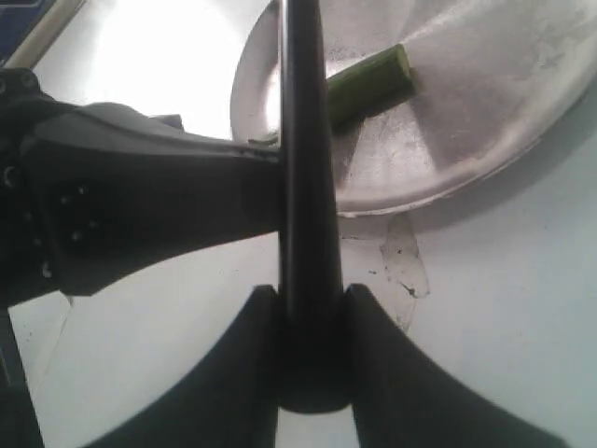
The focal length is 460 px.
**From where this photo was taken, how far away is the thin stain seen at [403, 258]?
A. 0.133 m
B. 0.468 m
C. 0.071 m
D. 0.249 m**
D. 0.249 m

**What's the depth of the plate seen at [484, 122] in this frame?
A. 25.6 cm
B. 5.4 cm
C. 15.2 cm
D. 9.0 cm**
A. 25.6 cm

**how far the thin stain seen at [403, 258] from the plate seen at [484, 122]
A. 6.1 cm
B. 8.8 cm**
B. 8.8 cm

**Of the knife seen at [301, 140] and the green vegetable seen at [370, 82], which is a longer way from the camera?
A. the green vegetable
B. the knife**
A. the green vegetable

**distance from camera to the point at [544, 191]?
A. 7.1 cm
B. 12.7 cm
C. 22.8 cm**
C. 22.8 cm

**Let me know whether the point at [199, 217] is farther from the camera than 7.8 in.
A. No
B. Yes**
A. No

